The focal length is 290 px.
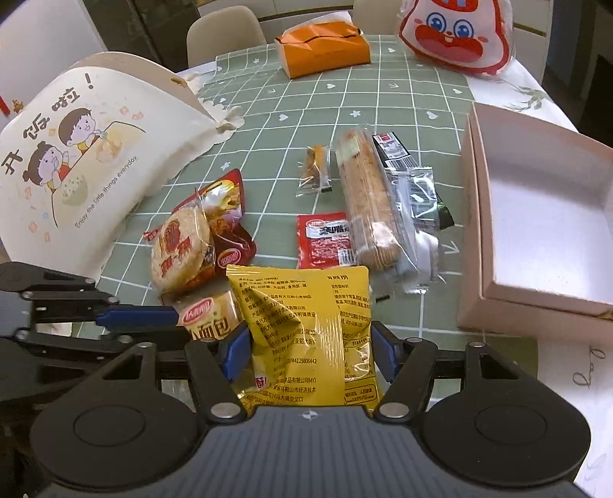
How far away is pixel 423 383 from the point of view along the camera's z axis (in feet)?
0.217

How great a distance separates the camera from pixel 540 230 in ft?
0.674

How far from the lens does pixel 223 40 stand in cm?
100.8

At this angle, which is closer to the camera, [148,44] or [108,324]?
[108,324]

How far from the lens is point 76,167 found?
0.255 metres

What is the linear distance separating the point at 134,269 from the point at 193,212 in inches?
4.56

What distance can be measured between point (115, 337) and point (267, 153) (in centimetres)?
26.8

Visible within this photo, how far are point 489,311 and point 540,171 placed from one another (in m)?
0.208

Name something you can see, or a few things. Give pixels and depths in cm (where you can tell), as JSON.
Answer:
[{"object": "orange tissue box", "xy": [324, 48], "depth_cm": 39.5}, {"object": "long cracker pack", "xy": [369, 199], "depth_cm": 21.6}, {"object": "yellow snack packet", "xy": [306, 329], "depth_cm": 11.8}, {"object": "open pink box", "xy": [536, 214], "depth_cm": 21.4}, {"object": "small wrapped sweet", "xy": [315, 166], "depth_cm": 27.4}, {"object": "large cream paper bag", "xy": [72, 153]}]

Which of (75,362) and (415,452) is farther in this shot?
(75,362)

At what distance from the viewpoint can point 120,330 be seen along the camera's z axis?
0.136 metres

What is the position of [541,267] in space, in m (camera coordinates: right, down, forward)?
(0.202, 0.008, 0.189)

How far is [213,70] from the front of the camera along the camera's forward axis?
23.09 inches

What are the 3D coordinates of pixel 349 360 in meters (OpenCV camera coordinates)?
(0.017, 0.045, 0.120)

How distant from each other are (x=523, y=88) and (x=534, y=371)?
0.467 meters

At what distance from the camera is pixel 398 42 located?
45.8 centimetres

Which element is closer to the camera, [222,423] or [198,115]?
[222,423]

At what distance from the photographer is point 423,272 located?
20.5cm
